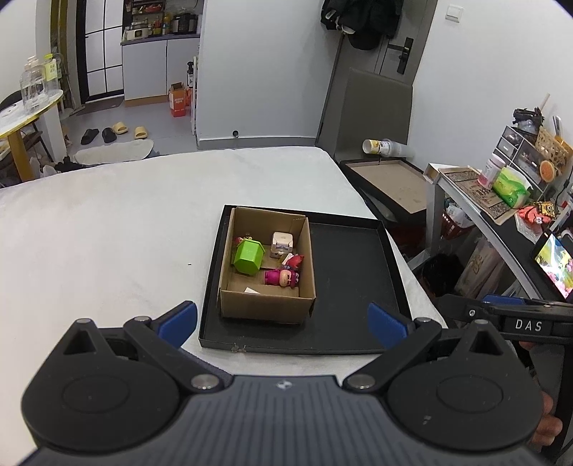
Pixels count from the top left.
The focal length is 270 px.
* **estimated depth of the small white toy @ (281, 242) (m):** 0.550
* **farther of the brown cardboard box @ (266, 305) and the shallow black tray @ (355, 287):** shallow black tray
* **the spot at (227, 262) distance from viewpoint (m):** 0.488
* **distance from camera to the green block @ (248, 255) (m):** 0.503
